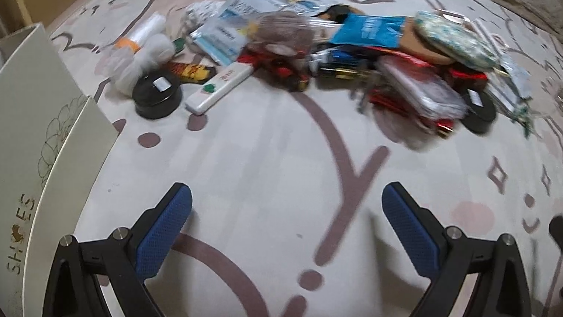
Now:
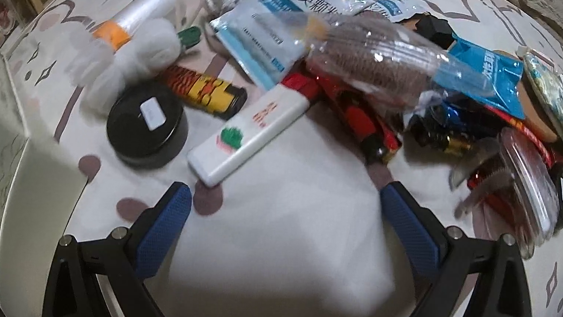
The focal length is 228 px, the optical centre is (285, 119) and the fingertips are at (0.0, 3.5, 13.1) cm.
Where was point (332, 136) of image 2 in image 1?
[269, 83]
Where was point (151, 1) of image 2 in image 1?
[148, 24]
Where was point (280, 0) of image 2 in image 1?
[231, 14]
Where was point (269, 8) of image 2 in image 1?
[225, 20]
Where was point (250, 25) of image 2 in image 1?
[215, 32]
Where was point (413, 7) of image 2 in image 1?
[328, 3]
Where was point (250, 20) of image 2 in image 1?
[214, 29]
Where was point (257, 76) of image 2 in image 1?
[222, 60]
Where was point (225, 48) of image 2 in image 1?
[201, 48]
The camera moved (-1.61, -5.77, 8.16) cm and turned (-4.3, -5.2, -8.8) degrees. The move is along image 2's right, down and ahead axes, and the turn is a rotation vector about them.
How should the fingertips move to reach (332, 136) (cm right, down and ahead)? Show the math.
Match in image 1: (269, 83)
Lens distortion: small
Without the rotation = (269, 83) rotated by (4.3, 5.2, 8.8) degrees = (297, 65)
Disparity in y = 65 - 136 = -71 px
Pixels from centre = 65 - 119 = -54 px
Depth = (focal length · move down - pixels from centre · move ahead) / disparity = (228 · (-5.77) - (-54) · 8.16) / (-71) = (-1315.56 - (-440.64)) / (-71) = -874.92 / (-71) = 12.3 cm
Right of the camera = (x - centre x) · depth / focal length = (332 - 285) · 12.3 / 228 = 2.5 cm
Down from the camera = (y - centre y) · depth / focal length = (136 - 119) · 12.3 / 228 = 0.9 cm
Offset = (right, down, depth) - fingertips = (2.5, 0.9, 12.3) - (0.0, 3.5, 13.1) = (2.5, -2.6, -0.8) cm
Between the fingers? no
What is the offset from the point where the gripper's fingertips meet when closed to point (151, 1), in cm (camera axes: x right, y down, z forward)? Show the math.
Match in image 1: (148, 24)
Lens distortion: too large to triangulate
Estimated depth ≈ 13.9 cm
Right of the camera ≈ -10.6 cm
Down from the camera ≈ -9.3 cm
Offset = (right, down, depth) - fingertips = (-10.6, -9.3, 13.9) - (0.0, 3.5, 13.1) = (-10.6, -12.8, 0.8) cm
Between the fingers? no
